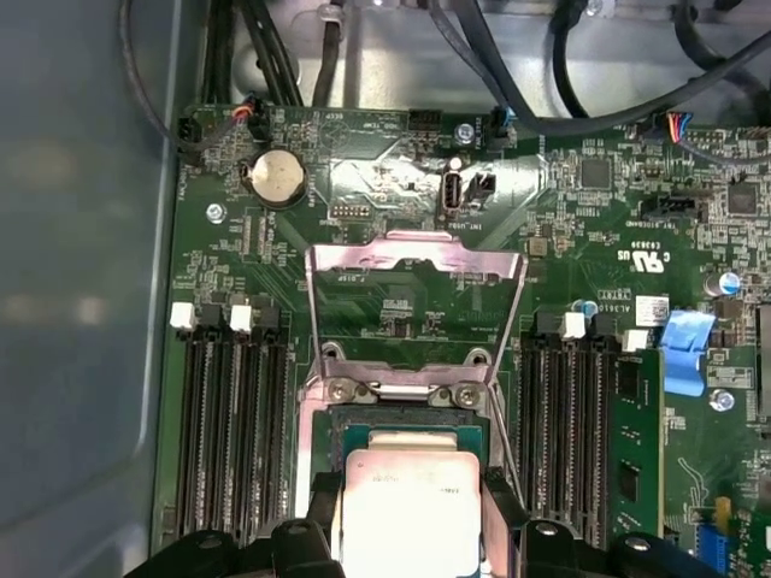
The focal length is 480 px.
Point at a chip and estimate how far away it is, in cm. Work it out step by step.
Position in the image: (742, 193)
Edge pixels: (742, 182), (742, 214)
Apparent size = 214 - 182 = 32 px
Real size: about 1.3 cm
Distance = focal length * real size / apparent size = 480 * 1.3 / 32 = 19.5 cm
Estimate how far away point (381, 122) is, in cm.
18.7
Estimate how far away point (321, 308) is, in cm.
18.1
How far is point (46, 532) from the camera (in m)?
0.122
